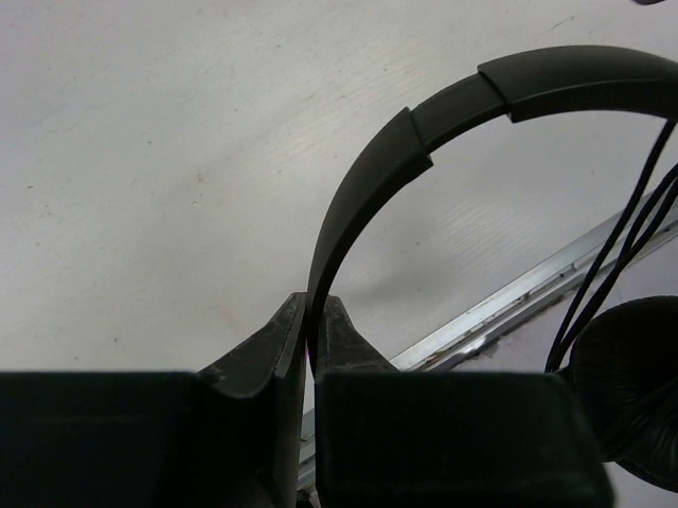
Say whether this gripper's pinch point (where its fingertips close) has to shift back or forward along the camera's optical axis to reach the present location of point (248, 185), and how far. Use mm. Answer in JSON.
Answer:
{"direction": "forward", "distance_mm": 170}

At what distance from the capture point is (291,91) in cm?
31.4

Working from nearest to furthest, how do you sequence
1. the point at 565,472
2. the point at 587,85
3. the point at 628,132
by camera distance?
the point at 565,472 < the point at 587,85 < the point at 628,132

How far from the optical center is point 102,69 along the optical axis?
30.3 cm

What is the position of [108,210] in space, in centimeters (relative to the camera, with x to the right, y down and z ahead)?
(-16.9, -3.7, 31.4)

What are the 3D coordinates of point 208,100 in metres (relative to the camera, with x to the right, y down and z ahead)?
(-0.092, -0.119, 0.310)

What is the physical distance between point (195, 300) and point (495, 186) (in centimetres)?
25.4

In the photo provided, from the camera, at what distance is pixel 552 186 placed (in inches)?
13.19

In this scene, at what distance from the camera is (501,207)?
33.4 centimetres

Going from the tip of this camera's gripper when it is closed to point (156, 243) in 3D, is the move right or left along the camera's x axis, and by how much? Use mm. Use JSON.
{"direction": "left", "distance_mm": 129}

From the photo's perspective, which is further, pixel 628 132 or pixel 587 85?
pixel 628 132

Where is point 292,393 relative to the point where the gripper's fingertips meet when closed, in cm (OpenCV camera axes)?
(-0.3, 1.3, -5.8)

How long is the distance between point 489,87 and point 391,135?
0.081ft

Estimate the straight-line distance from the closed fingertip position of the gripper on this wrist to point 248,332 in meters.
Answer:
0.197

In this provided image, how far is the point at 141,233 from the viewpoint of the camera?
0.318m

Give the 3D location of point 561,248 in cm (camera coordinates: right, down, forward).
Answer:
(19.1, -0.8, 34.1)

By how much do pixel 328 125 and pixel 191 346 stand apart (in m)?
0.204

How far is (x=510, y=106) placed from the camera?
0.274 feet

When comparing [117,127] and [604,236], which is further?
[604,236]

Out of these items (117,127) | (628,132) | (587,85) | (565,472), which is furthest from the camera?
(628,132)

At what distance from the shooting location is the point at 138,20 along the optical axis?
301 mm

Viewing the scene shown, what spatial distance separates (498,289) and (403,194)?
0.112 m

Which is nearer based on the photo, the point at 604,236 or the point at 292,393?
the point at 292,393

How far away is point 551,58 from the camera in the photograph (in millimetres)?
90

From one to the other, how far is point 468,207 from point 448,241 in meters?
0.031

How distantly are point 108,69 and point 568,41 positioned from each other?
13.88 inches

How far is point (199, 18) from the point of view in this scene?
304 millimetres
